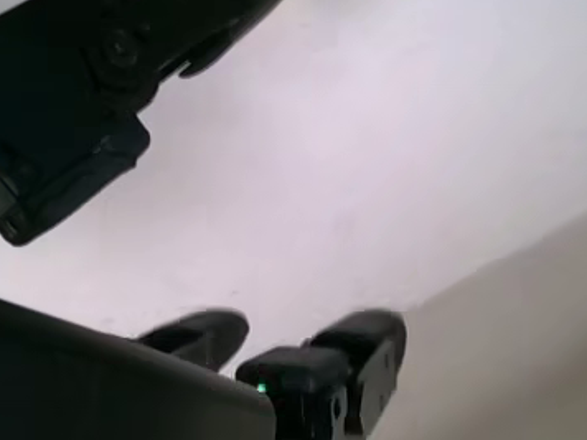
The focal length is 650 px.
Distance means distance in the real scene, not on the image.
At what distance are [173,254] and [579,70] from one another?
370 mm

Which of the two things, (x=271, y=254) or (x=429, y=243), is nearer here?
(x=271, y=254)

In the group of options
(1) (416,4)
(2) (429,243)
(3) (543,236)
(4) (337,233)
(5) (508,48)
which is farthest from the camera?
(3) (543,236)

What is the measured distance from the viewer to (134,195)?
394 mm

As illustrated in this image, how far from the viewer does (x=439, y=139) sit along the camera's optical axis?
0.53 metres

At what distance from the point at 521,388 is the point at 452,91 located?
515 millimetres

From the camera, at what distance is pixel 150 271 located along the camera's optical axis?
17.97 inches

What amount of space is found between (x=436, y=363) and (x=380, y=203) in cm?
41.2

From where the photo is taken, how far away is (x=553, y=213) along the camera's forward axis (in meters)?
0.77

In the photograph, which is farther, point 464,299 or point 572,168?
point 464,299

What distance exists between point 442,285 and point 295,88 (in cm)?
42.5

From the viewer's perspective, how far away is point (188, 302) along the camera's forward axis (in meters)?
0.51

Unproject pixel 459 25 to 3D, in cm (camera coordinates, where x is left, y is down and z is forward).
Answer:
(-10.7, -12.7, 44.1)

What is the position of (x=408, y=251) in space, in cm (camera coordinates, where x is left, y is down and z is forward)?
(-11.0, 3.1, 65.1)

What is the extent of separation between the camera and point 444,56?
1.496ft

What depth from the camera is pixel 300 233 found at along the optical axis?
0.52 m

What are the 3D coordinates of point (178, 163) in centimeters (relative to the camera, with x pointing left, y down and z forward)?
(7.1, -3.4, 39.3)

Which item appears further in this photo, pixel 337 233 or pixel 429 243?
pixel 429 243

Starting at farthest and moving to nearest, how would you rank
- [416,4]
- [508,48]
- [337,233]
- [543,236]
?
[543,236]
[337,233]
[508,48]
[416,4]

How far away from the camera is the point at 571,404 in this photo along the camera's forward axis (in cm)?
85.4

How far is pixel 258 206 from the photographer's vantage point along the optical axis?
46.6 cm

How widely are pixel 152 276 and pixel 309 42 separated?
0.651 feet

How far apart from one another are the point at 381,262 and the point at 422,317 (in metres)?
0.18
